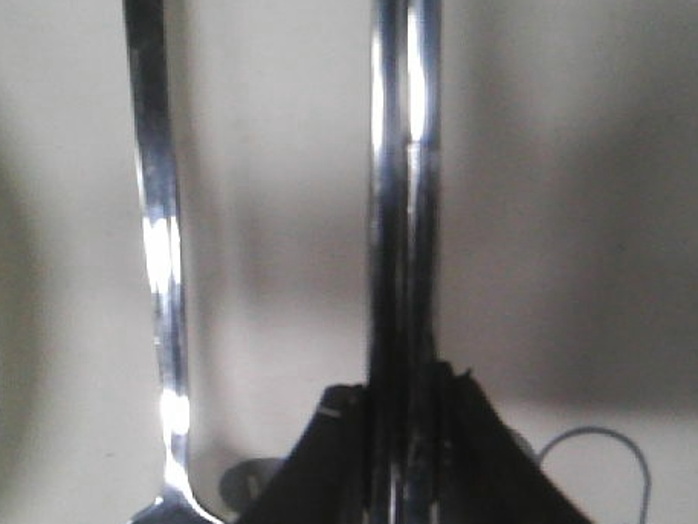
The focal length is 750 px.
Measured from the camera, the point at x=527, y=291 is 14.2 centimetres away.
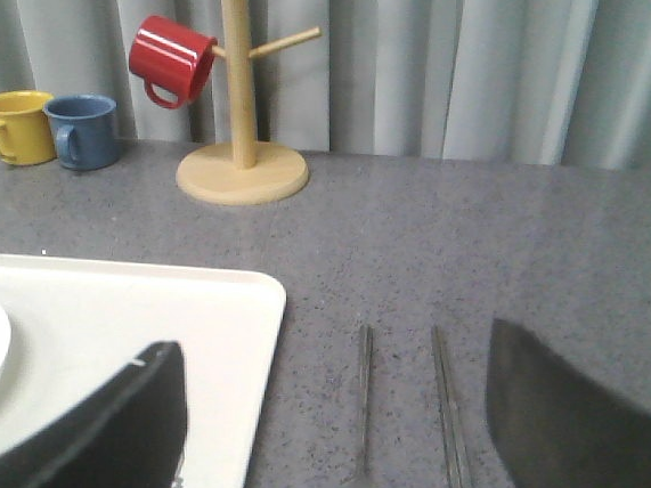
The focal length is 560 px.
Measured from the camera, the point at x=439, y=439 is 35.4 centimetres away.
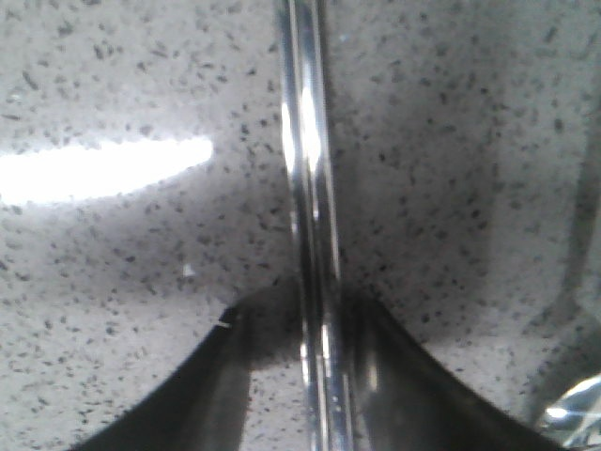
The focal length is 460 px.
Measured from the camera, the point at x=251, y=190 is 11.0 centimetres away.
